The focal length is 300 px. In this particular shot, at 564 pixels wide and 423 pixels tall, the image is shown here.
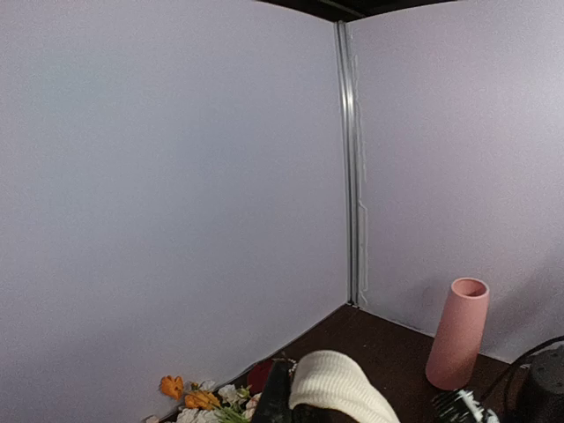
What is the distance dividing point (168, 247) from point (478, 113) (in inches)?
30.24

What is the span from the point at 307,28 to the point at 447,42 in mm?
383

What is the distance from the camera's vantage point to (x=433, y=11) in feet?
1.883

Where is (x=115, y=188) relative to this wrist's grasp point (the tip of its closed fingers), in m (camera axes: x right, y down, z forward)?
(-0.315, -0.112, 0.379)

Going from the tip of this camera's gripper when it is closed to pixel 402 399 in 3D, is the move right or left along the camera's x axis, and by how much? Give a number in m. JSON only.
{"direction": "right", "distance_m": 0.266}

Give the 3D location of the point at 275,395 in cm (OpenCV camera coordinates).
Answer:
(-0.4, 4.7, 7.0)

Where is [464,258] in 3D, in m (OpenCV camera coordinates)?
(0.479, 0.104, 0.710)

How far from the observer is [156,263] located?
0.549 metres

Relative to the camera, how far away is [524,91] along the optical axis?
0.482m

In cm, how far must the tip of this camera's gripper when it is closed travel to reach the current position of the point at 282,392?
2.2

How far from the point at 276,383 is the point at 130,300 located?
551 millimetres

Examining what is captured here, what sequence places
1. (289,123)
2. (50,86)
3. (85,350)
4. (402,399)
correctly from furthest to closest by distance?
(289,123)
(402,399)
(85,350)
(50,86)

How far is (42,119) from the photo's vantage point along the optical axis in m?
0.356

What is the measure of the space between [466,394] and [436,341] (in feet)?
1.528

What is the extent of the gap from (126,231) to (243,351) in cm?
44.0

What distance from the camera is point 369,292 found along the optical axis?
1001 millimetres

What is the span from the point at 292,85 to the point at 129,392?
843 mm

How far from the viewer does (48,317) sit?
399 mm

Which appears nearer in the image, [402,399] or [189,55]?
[189,55]

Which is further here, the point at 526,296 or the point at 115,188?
the point at 526,296

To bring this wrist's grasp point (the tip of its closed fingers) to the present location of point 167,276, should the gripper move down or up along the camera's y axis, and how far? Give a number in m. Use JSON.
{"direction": "down", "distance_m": 0.061}

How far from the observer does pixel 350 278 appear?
101.7 centimetres

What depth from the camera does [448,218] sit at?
28.55 inches

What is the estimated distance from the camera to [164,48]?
47.9cm

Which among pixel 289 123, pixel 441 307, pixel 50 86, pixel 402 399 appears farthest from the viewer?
pixel 441 307

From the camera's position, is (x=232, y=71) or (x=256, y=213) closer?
(x=232, y=71)

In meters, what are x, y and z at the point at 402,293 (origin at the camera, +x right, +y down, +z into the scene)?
(0.367, 0.235, 0.899)
